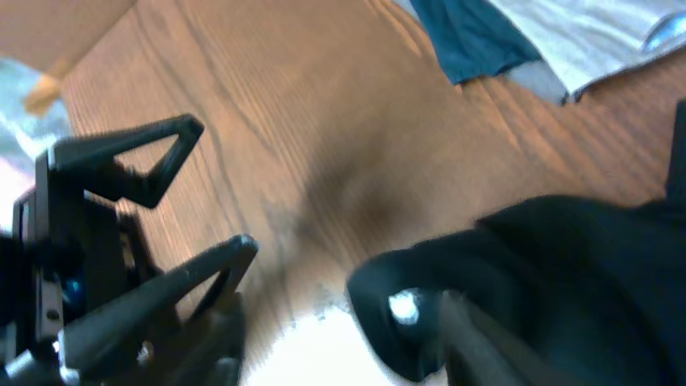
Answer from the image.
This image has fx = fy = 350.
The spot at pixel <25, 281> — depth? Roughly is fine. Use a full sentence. The spot at pixel <25, 281> sits 16 cm from the camera.
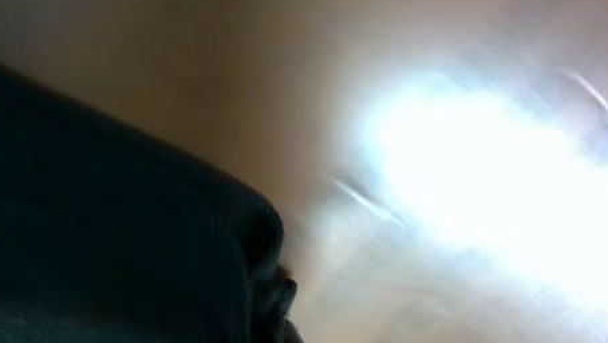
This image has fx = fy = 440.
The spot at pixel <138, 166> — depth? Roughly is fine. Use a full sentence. The spot at pixel <138, 166> sits 7 cm from the camera.
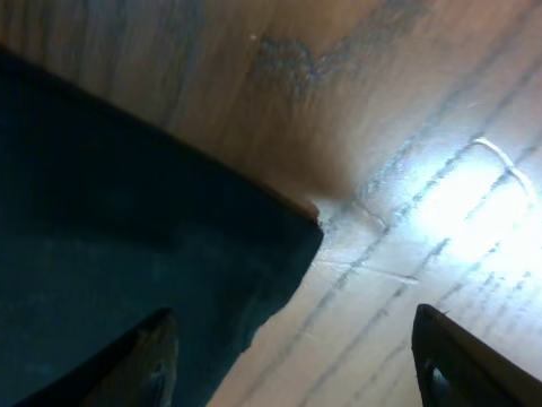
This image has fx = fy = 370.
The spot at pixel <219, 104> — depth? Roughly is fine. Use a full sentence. The spot at pixel <219, 104> sits 10 cm from the camera.
